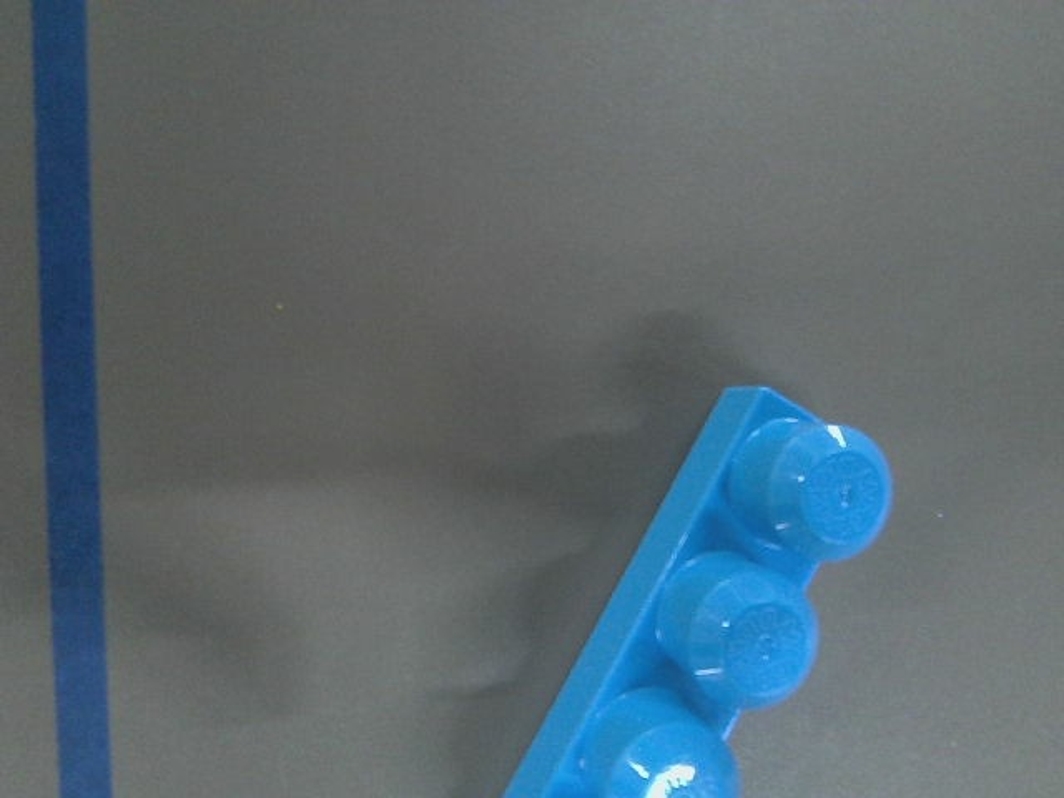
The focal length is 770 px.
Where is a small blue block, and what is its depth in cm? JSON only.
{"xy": [704, 639], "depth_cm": 15.2}
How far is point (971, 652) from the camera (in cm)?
20.3
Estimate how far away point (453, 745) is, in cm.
17.7
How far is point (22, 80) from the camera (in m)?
0.156
